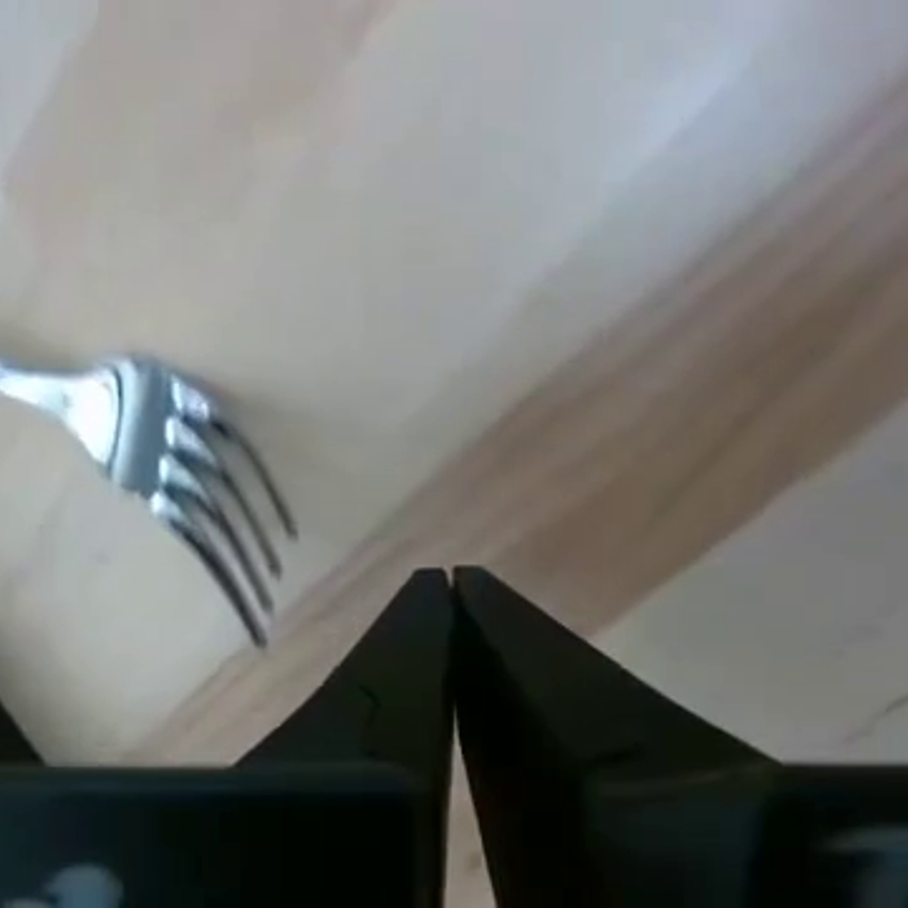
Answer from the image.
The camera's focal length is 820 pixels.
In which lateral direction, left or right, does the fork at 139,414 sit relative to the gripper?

Left, no doubt.

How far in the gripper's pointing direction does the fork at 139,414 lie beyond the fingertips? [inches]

About 1.9 in, forward only.

